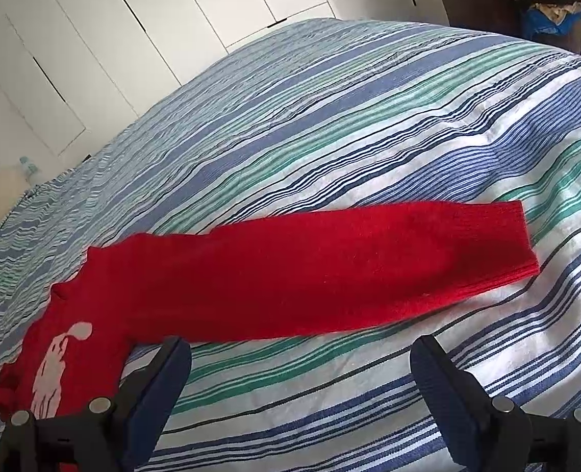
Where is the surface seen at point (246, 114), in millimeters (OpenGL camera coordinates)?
(-81, 221, -540)

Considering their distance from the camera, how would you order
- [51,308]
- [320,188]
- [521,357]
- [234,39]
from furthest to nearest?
1. [234,39]
2. [51,308]
3. [320,188]
4. [521,357]

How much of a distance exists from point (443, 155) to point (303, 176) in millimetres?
134

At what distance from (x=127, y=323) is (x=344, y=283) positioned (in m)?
0.23

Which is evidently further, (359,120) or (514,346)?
(359,120)

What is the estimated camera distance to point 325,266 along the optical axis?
0.22m

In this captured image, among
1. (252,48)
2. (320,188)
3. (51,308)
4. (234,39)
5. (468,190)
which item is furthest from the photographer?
(234,39)

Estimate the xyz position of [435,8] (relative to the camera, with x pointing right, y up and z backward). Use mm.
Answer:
(1184, 1922, -1924)

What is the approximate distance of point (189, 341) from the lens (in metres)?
0.23

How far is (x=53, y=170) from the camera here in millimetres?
2064

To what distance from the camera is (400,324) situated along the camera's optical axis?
16.4 cm

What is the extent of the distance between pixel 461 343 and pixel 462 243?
0.223 feet

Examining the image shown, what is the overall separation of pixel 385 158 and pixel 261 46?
1.22 m

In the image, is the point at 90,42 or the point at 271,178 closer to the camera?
the point at 271,178

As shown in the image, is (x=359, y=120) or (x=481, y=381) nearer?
(x=481, y=381)

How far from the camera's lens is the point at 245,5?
1.79 m

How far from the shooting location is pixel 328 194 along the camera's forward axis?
275mm

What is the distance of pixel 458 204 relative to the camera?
0.20 metres

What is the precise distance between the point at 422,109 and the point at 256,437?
13.09 inches

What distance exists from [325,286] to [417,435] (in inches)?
4.46

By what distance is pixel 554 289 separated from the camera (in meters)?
0.13

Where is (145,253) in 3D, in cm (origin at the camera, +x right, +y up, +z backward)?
(-17.8, -2.0, -35.8)

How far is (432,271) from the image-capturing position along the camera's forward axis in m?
0.18
